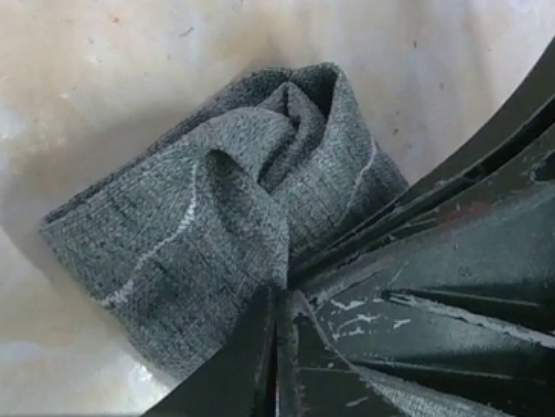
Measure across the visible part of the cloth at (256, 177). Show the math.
Real size ≈ 7.4 cm
Edge pixels: (104, 306), (354, 96)
Apparent size = sqrt((354 - 104)^2 + (306 - 96)^2) = 326 px
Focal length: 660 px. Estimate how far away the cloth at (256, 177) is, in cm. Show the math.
Depth = focal length * real size / apparent size = 660 * 7.4 / 326 = 15.0 cm
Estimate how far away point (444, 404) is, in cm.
15.4
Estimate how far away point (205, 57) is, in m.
0.16
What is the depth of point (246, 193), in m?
0.14
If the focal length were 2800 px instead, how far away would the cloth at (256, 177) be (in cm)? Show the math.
Depth = focal length * real size / apparent size = 2800 * 7.4 / 326 = 63.6 cm
